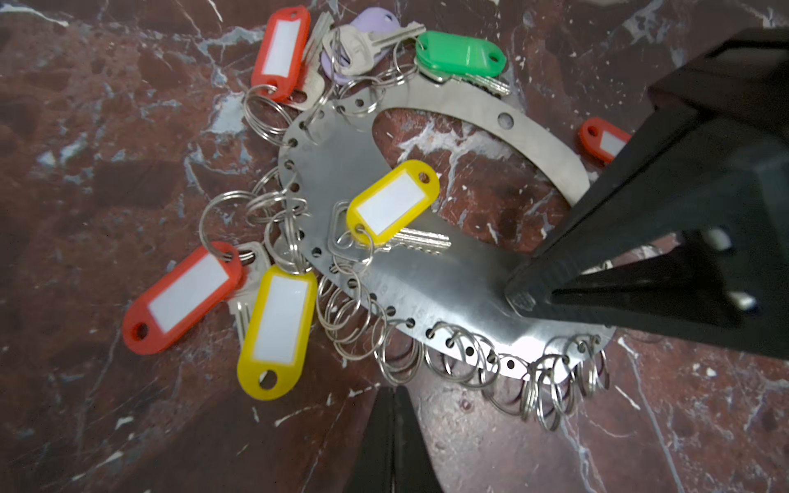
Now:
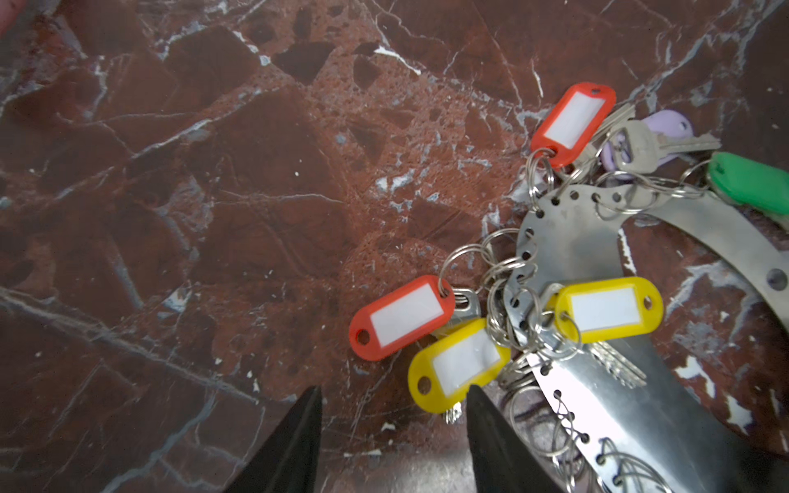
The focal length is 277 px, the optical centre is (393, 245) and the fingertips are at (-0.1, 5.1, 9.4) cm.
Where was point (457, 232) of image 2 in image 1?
[158, 184]
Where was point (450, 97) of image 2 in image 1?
[113, 43]
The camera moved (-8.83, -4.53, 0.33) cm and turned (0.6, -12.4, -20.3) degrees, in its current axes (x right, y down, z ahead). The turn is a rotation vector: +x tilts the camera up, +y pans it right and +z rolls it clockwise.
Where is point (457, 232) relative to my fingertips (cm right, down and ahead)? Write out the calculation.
Same point in image 1: (158, 184)
Lens distortion: small
With the camera's turn undone = (158, 184) rotated by (-0.6, 12.4, 20.3) degrees = (275, 137)
Parallax in x = 275 − 457 = -182 px
Pixels from centre = 275 − 393 = -118 px
Depth = (focal length × move right − pixels from centre × move ahead) ÷ parallax = (277 × (-8.83) − (-118) × 0.33) ÷ (-182) = (-2445.91 − (-38.94)) ÷ (-182) = -2406.97 ÷ (-182) = 13.2 cm
Right of the camera = (x − centre x) × depth ÷ focal length = (457 − 393) × 13.2 ÷ 277 = 3.0 cm
Down from the camera = (y − centre y) × depth ÷ focal length = (232 − 245) × 13.2 ÷ 277 = -0.6 cm
From the fingertips = (right, down, depth) − fingertips = (3.0, -0.6, 13.2) − (-0.1, 5.1, 9.4) = (3.1, -5.7, 3.8) cm
Between the fingers? no
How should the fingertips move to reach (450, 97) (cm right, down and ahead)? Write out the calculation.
Same point in image 1: (113, 43)
Lens distortion: small
With the camera's turn undone = (113, 43) rotated by (-0.6, 12.4, 20.3) degrees = (283, 13)
Parallax in x = 283 − 450 = -167 px
Pixels from centre = 283 − 393 = -110 px
Depth = (focal length × move right − pixels from centre × move ahead) ÷ parallax = (277 × (-8.83) − (-110) × 0.33) ÷ (-167) = (-2445.91 − (-36.3)) ÷ (-167) = -2409.61 ÷ (-167) = 14.4 cm
Right of the camera ≈ 3.0 cm
Down from the camera ≈ -7.2 cm
From the fingertips = (right, down, depth) − fingertips = (3.0, -7.2, 14.4) − (-0.1, 5.1, 9.4) = (3.1, -12.3, 5.0) cm
Between the fingers? no
